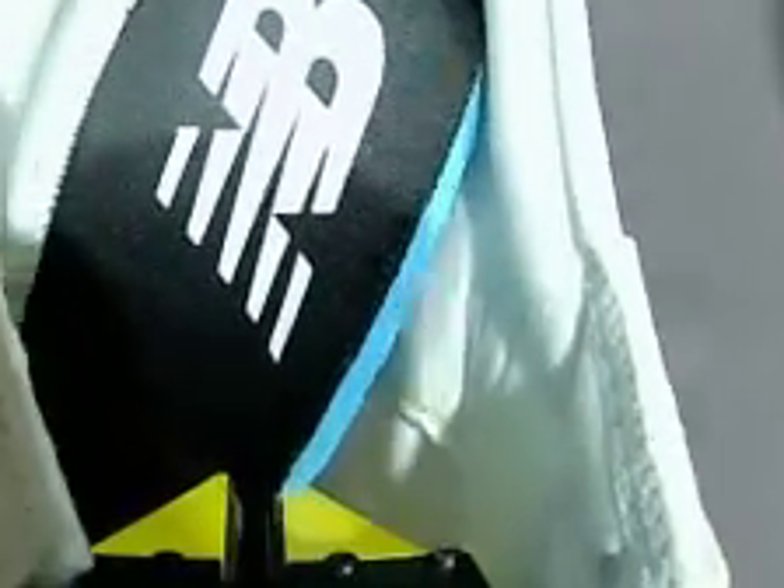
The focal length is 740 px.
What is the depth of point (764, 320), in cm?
20.0
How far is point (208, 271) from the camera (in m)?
0.108
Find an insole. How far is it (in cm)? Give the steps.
Pixel: (281, 127)
Edges: (76, 145), (419, 278)
Apparent size = sqrt((419 - 76)^2 + (278 - 145)^2) = 368 px
Actual size: about 5.4 cm
Distance = focal length * actual size / apparent size = 740 * 5.4 / 368 = 10.9 cm
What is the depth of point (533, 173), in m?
0.090
